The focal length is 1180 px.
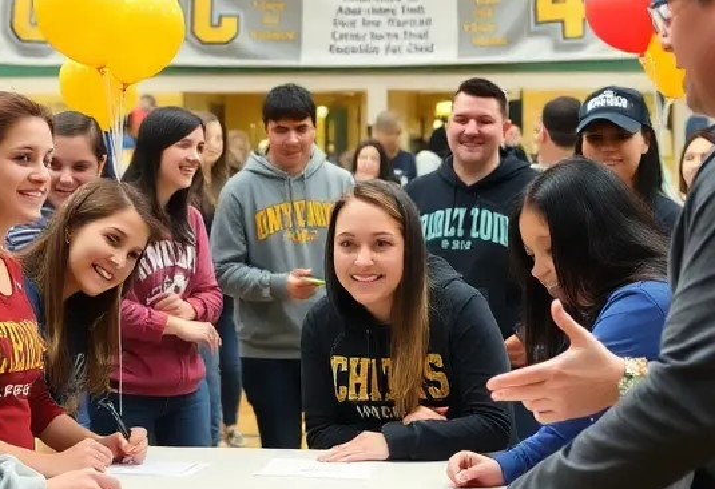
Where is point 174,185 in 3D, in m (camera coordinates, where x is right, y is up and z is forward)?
(-0.57, 0.19, 3.67)

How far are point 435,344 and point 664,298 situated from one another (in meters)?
0.69

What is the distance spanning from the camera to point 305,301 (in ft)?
12.9

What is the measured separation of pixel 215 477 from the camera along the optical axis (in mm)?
2123

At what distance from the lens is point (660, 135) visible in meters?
5.14

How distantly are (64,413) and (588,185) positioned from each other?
1.18 m

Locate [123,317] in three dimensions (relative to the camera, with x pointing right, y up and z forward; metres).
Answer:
(-0.66, -0.20, 3.30)

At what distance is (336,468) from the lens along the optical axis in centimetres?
220

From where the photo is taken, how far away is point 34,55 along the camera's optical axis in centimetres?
1011

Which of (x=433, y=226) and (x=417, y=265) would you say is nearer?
(x=417, y=265)

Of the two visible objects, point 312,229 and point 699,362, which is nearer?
point 699,362

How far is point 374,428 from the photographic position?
8.44ft

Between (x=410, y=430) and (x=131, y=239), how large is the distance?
0.78 metres

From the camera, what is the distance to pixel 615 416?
1382 mm

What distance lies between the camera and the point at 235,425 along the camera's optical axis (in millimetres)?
6258

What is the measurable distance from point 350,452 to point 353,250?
470 millimetres

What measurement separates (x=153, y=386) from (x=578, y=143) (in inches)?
62.4

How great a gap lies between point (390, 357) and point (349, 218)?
0.31 m

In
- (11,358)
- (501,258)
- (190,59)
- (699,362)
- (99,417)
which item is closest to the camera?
(699,362)

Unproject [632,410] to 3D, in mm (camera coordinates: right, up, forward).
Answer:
(312, -188, 1357)

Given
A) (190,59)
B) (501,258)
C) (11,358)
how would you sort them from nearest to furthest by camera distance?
(11,358)
(501,258)
(190,59)

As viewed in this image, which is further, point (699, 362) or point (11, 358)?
point (11, 358)

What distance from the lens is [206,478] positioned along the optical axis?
2113mm
